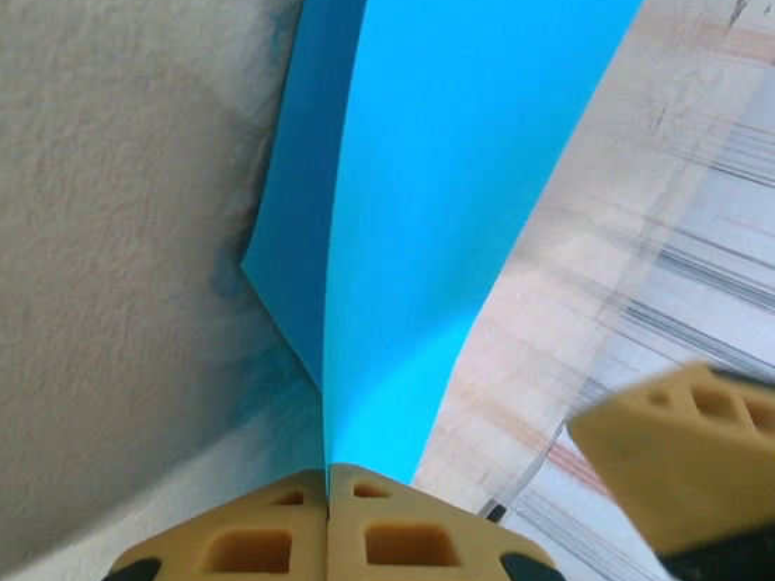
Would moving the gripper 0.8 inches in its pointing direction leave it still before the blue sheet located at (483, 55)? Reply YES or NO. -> YES
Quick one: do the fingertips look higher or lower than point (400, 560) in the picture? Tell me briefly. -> In the picture, the fingertips appear higher than point (400, 560).
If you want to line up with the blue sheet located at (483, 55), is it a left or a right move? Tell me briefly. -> Right for the blue sheet located at (483, 55).
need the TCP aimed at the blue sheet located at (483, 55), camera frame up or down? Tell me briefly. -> Looks like up.
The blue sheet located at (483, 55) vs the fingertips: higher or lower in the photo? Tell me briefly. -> The blue sheet located at (483, 55) is higher in the photo.
